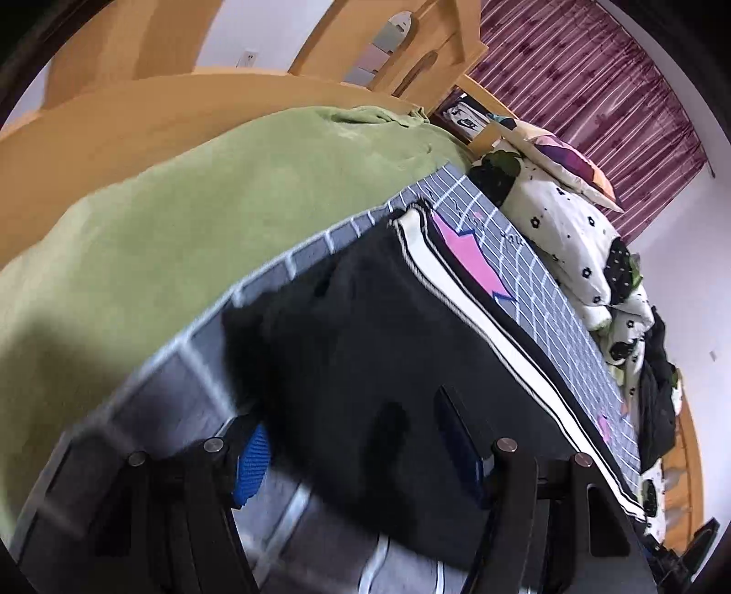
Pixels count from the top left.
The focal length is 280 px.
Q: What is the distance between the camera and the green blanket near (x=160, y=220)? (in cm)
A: 10.4 centimeters
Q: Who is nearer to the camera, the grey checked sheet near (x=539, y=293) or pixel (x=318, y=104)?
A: Pixel (x=318, y=104)
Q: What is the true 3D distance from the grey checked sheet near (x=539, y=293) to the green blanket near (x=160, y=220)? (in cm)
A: 52.9 centimeters
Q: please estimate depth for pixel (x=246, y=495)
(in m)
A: 0.064 meters
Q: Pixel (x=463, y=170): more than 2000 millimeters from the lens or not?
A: No
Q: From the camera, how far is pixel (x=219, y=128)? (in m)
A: 0.180 meters
